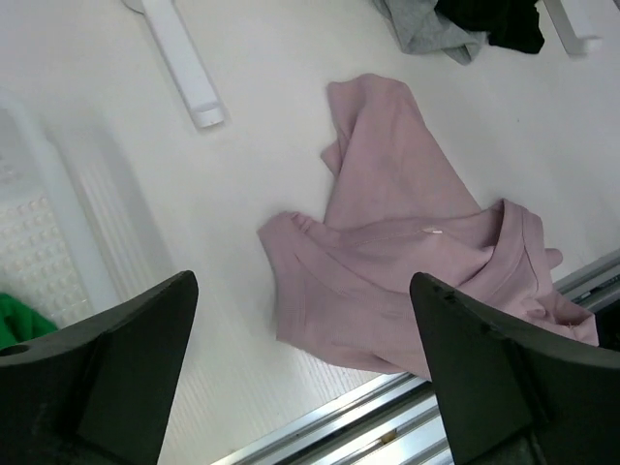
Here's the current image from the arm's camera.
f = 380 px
What's the distance to the pink garment at (403, 217) from the camera position?
A: 15.5 inches
B: 8.5 inches
A
Figure out the distance from the fingertips to the green cloth at (22, 325).
A: 19.4 inches
B: 6.6 inches
C: 11.3 inches
D: 3.8 inches
C
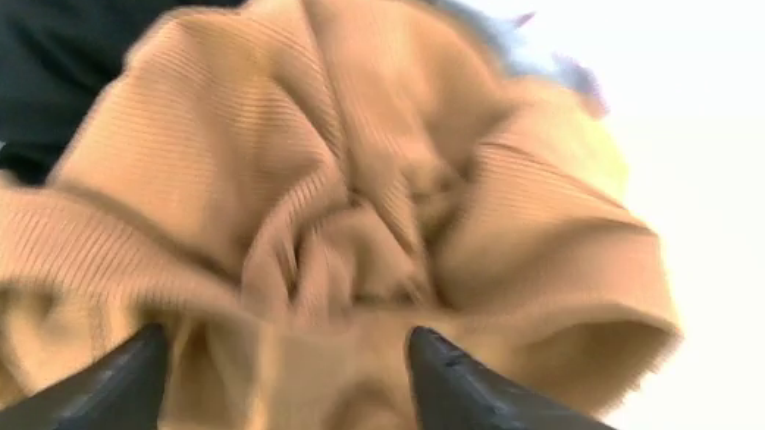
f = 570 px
What's the distance to the black garment at (16, 72) from the camera position?
A: 7.8 inches
B: 16.7 inches
A
